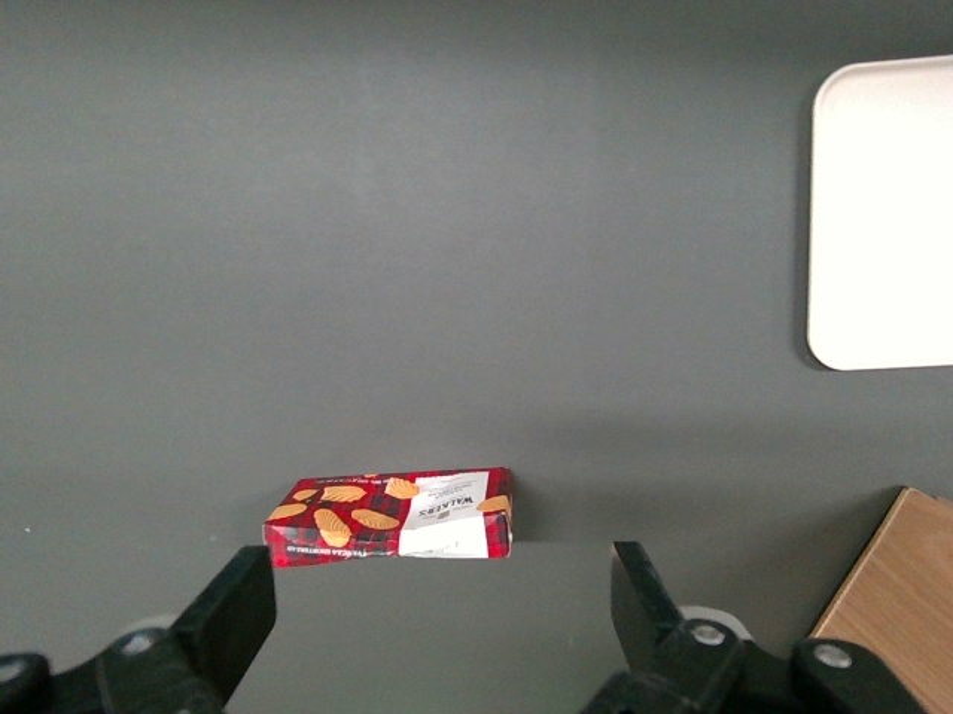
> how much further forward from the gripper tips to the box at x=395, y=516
32.9 cm
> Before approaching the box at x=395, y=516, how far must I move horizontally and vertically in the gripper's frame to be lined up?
left: 6.2 cm / down: 13.8 cm
